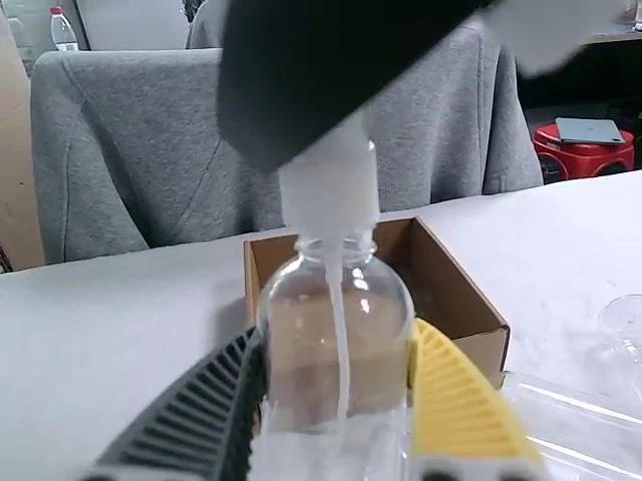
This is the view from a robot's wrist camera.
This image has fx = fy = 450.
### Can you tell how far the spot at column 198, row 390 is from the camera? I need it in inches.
The camera is separated from the spot at column 198, row 390 by 3.6 inches.

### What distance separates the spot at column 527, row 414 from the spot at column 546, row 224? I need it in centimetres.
Straight-line distance, the spot at column 527, row 414 to the spot at column 546, row 224: 23.7 centimetres.

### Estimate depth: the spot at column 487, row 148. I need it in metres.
The distance from the camera to the spot at column 487, row 148 is 0.494 metres.

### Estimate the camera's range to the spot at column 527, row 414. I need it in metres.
Looking through the camera, the spot at column 527, row 414 is about 0.271 metres away.

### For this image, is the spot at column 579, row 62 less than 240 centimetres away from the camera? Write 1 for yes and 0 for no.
1

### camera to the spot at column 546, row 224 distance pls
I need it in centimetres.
From the viewpoint of this photo, the spot at column 546, row 224 is 45.0 centimetres away.

